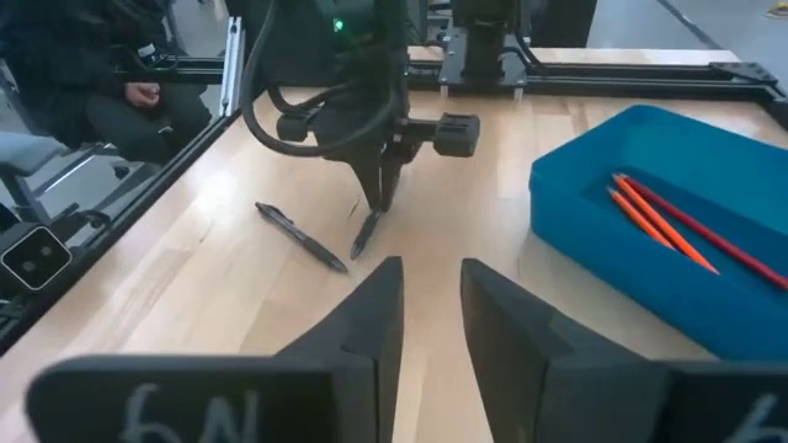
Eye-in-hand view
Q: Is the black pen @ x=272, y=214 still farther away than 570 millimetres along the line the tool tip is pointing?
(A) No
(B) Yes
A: A
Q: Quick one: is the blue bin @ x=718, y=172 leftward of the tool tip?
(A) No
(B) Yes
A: A
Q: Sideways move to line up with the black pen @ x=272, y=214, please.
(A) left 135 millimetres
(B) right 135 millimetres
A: A
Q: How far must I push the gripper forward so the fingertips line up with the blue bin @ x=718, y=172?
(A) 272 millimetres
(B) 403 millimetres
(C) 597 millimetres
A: A
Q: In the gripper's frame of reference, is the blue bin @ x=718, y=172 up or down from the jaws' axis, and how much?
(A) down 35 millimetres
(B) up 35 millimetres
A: A
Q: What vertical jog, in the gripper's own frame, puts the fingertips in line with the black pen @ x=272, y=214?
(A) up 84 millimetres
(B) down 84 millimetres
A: B
